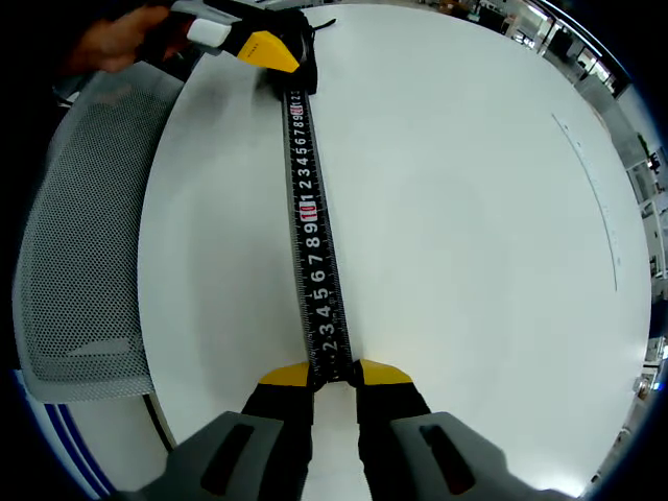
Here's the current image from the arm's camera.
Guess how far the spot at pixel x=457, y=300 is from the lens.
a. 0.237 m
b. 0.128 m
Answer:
b.
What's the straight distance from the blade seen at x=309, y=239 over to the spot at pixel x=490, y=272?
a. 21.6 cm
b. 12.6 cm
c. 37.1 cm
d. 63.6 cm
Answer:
b.
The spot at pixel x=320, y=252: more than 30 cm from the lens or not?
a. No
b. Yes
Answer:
a.
